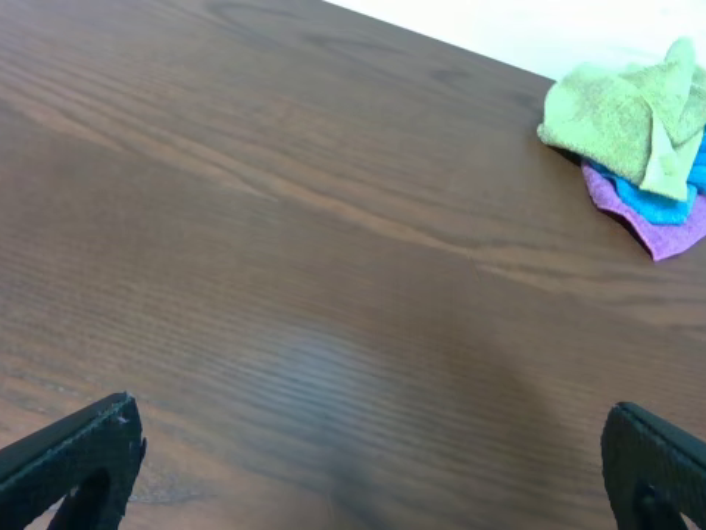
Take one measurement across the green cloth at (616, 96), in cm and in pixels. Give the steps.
Actual size ~ 13.0 cm
Endpoints: (563, 78), (703, 127)
Size in the image = sqrt((703 - 563)**2 + (127 - 78)**2) = 148 px
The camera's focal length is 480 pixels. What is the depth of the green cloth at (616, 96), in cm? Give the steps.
Distance from the camera = focal length * actual size / size in the image = 480 * 13.0 / 148 = 42.2 cm
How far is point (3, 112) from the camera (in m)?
0.312
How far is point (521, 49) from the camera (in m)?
0.572
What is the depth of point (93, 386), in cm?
21.5
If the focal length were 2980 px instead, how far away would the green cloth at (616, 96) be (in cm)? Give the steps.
Distance from the camera = focal length * actual size / size in the image = 2980 * 13.0 / 148 = 261.8 cm
